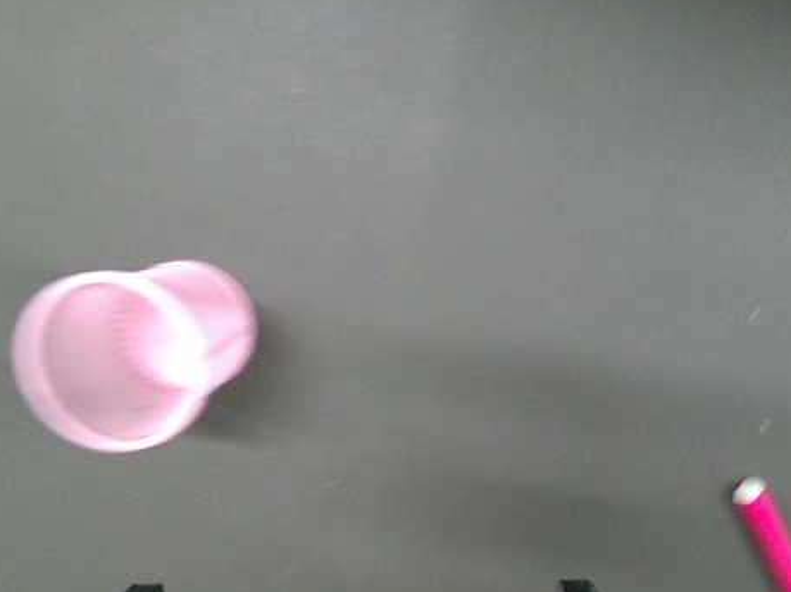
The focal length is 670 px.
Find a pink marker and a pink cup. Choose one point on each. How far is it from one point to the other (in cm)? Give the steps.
Pink marker: pixel (755, 503), depth: about 41.6 cm
Pink cup: pixel (119, 353), depth: about 40.5 cm
Difference across the image: about 40.4 cm
Depth difference = 41.6 - 40.5 = 1.1 cm
Straight-line distance = sqrt(difference across the image^2 + depth difference^2) = sqrt(40.4^2 + 1.1^2) = 40.4 cm
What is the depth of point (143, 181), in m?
0.39
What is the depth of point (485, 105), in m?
0.38
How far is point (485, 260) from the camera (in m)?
0.40
